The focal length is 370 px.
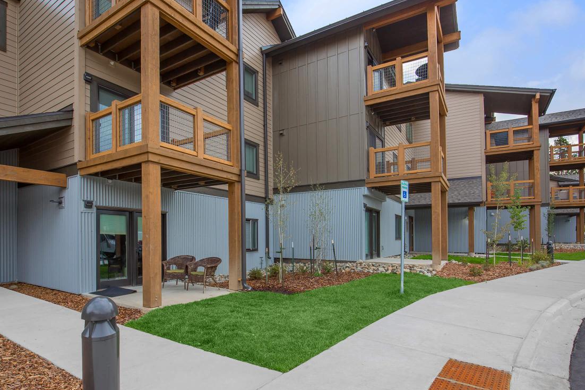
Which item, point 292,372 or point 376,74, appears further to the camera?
point 376,74

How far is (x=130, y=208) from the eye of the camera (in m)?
9.59

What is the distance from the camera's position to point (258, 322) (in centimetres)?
597

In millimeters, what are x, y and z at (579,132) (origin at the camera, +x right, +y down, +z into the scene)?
(19572, -4256, 25448)

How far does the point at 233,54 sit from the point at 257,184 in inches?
244

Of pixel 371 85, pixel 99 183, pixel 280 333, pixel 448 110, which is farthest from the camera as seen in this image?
pixel 448 110

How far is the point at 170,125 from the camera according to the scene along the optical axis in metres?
10.4

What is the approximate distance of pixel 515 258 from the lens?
1797cm

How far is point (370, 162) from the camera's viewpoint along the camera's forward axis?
1390 centimetres

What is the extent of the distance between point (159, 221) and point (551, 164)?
91.2 ft

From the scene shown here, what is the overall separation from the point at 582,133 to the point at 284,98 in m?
22.8

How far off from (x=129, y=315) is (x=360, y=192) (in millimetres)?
9320

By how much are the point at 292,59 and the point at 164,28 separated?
8.16m

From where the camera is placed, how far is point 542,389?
381cm

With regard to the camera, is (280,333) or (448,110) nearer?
(280,333)

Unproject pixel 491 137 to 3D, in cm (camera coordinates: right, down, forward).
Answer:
(1271, -364, 2367)

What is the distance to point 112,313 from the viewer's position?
7.70 ft

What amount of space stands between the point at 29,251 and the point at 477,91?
23.1 meters

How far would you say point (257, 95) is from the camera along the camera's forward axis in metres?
15.2

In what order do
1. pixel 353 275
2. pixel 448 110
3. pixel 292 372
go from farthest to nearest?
pixel 448 110 > pixel 353 275 > pixel 292 372

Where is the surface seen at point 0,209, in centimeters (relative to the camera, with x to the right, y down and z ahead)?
(-794, 38, 979)

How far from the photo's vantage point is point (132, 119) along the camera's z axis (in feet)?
25.0

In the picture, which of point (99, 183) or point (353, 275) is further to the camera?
point (353, 275)
